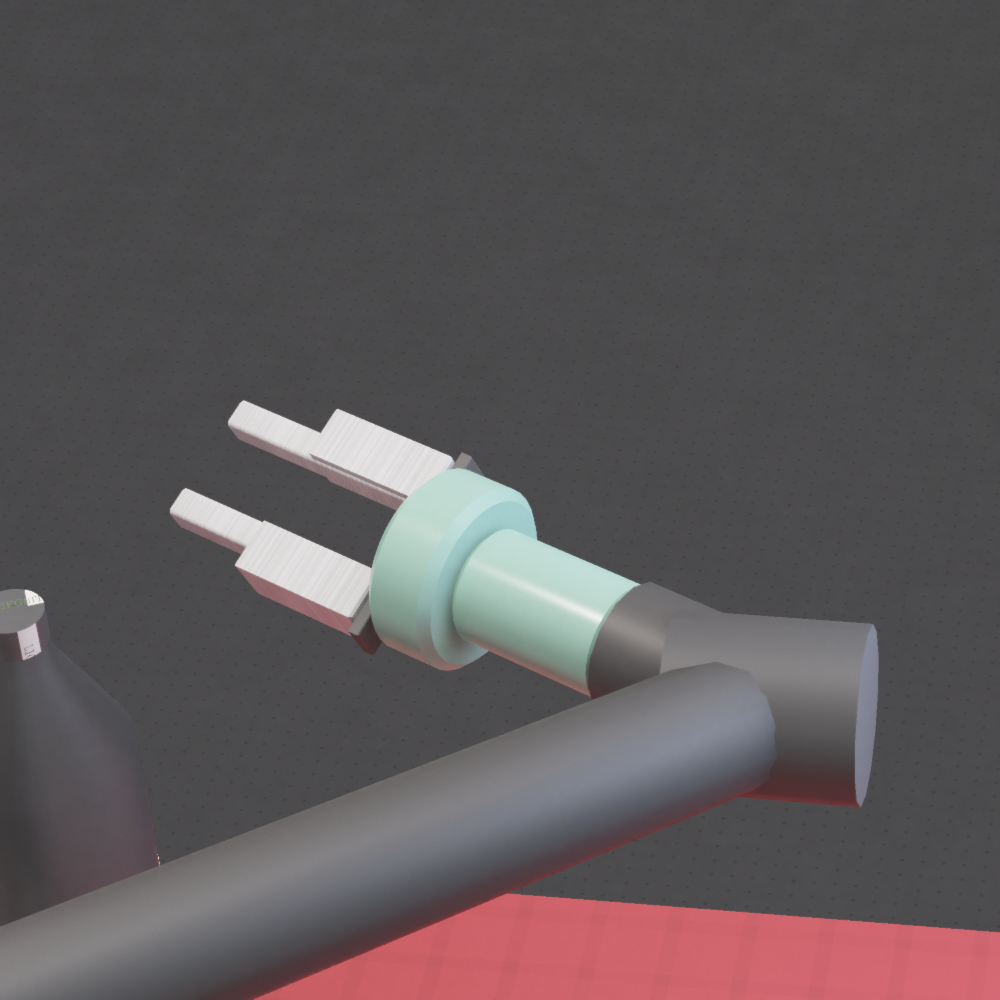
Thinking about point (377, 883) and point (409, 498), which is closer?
point (377, 883)

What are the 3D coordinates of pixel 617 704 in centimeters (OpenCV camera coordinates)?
(4.5, 7.9, 148.7)

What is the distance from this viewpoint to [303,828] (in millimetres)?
1388

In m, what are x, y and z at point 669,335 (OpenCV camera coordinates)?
(0.167, -0.162, 3.774)

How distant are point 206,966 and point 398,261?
2605 millimetres

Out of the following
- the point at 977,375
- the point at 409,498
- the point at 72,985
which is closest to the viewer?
the point at 72,985

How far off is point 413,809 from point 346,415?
0.31 metres

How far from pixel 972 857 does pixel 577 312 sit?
87.0cm

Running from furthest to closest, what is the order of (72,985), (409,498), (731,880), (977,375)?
1. (977,375)
2. (731,880)
3. (409,498)
4. (72,985)

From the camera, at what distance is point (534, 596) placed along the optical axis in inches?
62.31

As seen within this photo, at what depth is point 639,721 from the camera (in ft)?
4.86

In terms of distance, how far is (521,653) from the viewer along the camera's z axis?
159.1cm

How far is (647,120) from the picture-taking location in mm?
4086

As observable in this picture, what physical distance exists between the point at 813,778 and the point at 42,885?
1.222ft

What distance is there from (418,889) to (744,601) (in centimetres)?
205.9

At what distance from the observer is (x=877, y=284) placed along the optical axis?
12.519 feet

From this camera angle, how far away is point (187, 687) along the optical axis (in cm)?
340.8

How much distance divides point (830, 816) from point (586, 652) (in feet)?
5.50

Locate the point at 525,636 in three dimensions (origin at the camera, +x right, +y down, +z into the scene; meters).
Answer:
(0.011, 0.056, 1.584)

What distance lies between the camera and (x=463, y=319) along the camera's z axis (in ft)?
12.54

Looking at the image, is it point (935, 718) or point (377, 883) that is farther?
point (935, 718)

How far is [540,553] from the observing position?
1.60m

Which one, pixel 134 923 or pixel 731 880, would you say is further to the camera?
pixel 731 880
